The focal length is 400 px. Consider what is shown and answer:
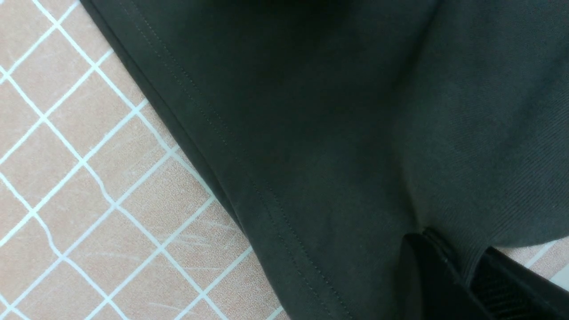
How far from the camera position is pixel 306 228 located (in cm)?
22.3

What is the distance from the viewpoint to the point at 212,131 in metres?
0.244

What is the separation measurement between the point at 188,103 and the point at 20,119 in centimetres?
11.6

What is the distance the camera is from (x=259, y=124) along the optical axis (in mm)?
237

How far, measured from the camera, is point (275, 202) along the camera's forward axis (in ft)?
0.757

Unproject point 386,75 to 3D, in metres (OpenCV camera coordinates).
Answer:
(0.055, -0.049, 0.221)

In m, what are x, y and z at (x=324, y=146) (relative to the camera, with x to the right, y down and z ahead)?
(0.022, -0.010, 0.227)

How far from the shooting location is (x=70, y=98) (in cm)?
26.2

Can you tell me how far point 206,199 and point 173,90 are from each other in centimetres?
7.1

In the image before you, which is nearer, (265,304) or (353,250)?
(353,250)

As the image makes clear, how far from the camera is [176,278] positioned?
0.835ft

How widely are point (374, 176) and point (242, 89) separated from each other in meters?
0.093

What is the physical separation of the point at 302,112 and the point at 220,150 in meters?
0.055

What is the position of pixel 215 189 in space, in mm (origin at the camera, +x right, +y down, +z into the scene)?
(-43, 15, 248)

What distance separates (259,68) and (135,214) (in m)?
0.121

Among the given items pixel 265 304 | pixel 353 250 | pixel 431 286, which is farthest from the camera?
pixel 265 304

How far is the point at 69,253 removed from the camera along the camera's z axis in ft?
0.853

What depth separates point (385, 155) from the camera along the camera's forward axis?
0.701 ft

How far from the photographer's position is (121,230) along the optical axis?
10.14 inches

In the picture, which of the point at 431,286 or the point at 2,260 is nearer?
the point at 431,286

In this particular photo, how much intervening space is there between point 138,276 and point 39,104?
5.09 inches

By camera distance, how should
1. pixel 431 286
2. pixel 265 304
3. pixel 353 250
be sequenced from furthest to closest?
1. pixel 265 304
2. pixel 353 250
3. pixel 431 286
